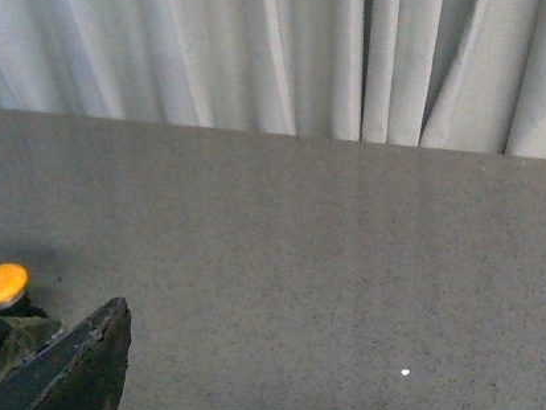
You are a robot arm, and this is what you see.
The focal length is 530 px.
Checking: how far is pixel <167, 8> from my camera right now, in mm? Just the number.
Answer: 660
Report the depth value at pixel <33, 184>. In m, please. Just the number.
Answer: 0.632
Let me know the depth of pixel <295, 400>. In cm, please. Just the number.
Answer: 36.0
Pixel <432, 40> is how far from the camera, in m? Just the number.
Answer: 0.564
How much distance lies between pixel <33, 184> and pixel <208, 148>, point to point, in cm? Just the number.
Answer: 21.0
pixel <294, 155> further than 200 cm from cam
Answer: No.
